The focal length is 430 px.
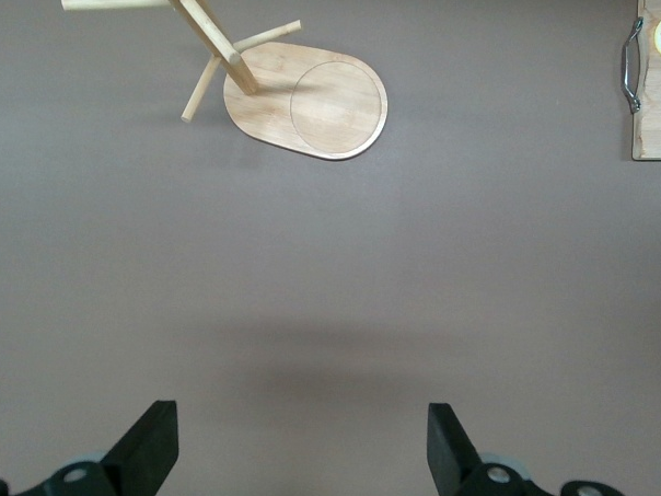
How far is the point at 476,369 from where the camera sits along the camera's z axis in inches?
22.64

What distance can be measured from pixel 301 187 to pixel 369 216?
3.89 inches

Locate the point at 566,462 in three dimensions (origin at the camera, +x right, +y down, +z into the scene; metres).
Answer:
(0.325, 0.295, 0.577)

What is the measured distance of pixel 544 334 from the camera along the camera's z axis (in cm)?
56.9

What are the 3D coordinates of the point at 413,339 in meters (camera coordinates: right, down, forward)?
(0.112, 0.125, 0.576)

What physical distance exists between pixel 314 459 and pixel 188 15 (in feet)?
1.813

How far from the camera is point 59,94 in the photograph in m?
0.578

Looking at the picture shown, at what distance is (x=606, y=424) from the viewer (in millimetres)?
572

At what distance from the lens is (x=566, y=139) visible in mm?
555

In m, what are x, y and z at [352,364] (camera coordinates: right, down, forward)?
(0.031, 0.159, 0.581)

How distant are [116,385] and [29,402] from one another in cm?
13.2

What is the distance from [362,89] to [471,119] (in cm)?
14.9

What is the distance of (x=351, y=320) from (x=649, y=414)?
42.3 cm

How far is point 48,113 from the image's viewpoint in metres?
0.580

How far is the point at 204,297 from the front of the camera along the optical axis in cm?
58.5

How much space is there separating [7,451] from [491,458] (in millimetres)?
691

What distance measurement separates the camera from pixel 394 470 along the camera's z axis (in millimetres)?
587

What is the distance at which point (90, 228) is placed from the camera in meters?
0.586
